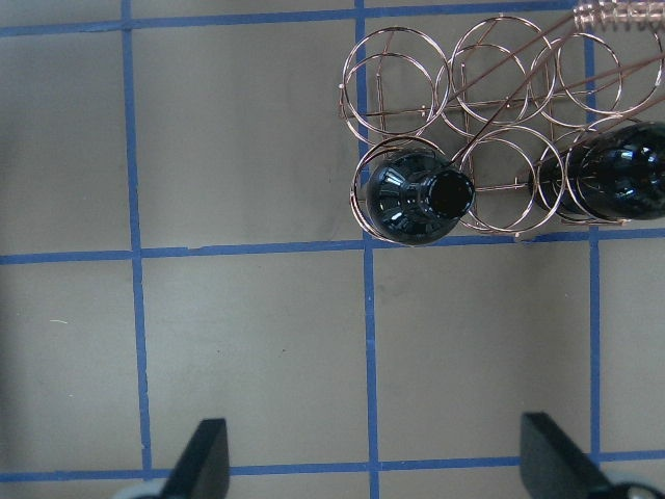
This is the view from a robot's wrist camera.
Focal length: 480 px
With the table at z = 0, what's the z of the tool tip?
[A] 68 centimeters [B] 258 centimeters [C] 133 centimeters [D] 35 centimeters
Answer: D
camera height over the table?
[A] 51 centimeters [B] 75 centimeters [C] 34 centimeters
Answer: A
